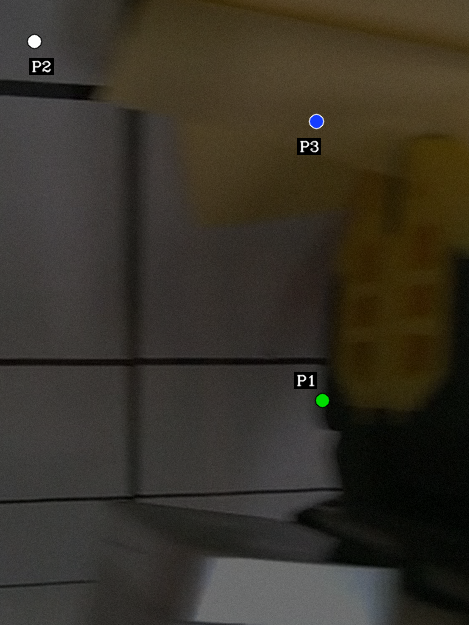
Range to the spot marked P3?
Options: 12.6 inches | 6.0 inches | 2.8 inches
6.0 inches
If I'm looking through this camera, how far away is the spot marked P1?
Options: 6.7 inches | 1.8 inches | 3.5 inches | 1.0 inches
6.7 inches
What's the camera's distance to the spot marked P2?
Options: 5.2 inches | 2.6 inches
5.2 inches
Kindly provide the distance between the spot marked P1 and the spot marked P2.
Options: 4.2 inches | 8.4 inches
4.2 inches
